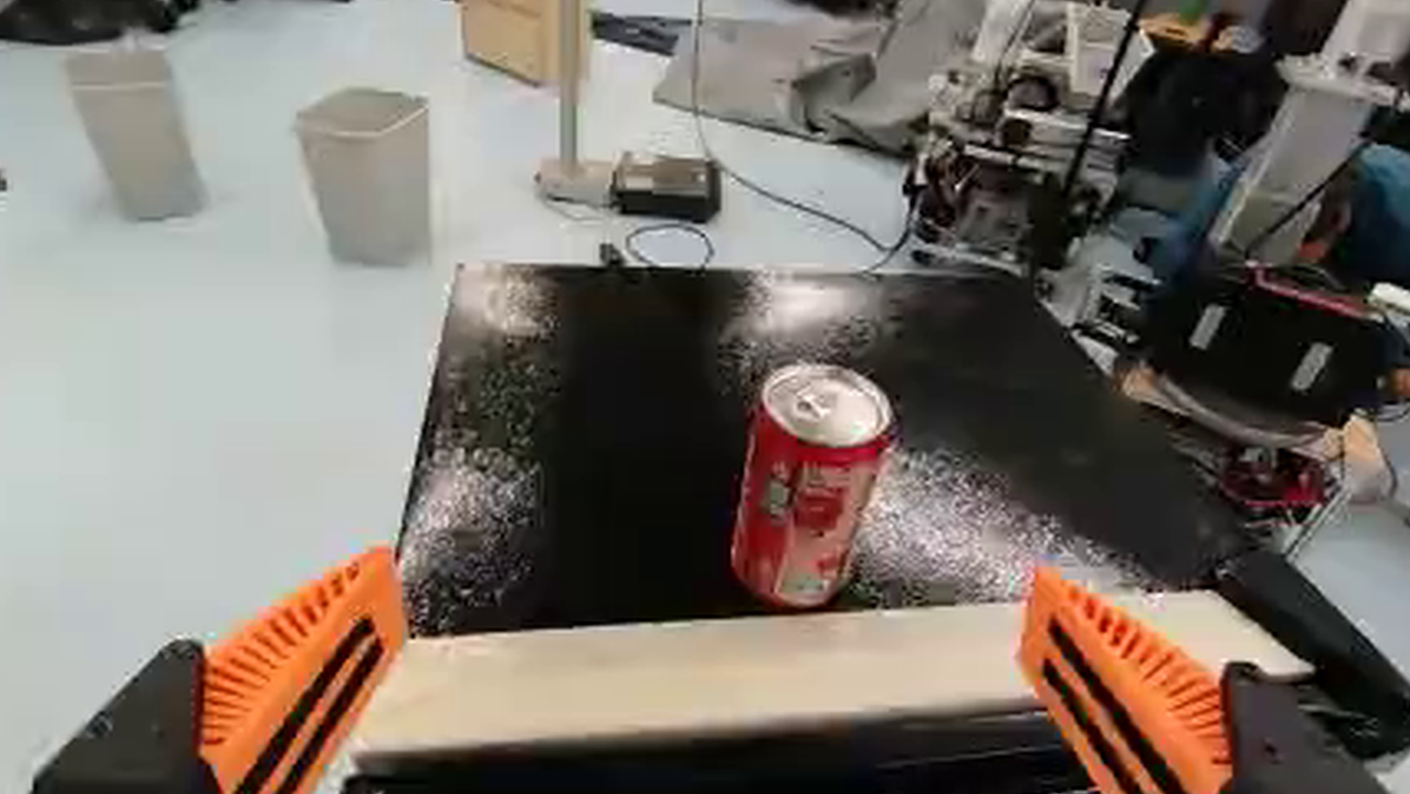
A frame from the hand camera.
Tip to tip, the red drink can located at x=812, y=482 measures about 117 mm.
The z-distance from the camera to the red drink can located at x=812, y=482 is 325 mm.
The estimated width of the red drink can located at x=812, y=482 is 57 mm.
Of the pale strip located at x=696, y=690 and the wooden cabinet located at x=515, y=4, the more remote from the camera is the wooden cabinet.
